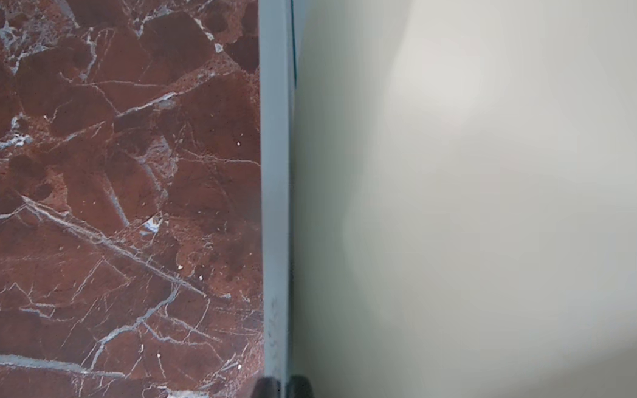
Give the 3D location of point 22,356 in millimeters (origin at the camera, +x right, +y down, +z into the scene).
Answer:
(-205, 102, 272)

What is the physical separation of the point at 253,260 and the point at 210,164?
6.7 centimetres

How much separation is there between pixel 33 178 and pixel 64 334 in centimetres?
10.2

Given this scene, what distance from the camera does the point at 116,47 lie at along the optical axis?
26.1 centimetres

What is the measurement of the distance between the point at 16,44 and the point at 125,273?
0.17m

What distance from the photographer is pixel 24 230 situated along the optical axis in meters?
0.27

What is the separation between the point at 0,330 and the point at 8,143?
0.12m

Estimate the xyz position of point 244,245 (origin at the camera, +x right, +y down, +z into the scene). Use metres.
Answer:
(-0.051, 0.028, 0.275)

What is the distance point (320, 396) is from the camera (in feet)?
0.62

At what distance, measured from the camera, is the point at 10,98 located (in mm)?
259

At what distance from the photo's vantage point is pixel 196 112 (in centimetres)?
26.7

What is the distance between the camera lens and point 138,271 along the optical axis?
0.895 ft

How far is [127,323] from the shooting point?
0.902ft

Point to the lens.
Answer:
(587, 183)

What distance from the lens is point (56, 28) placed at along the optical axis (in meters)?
0.26
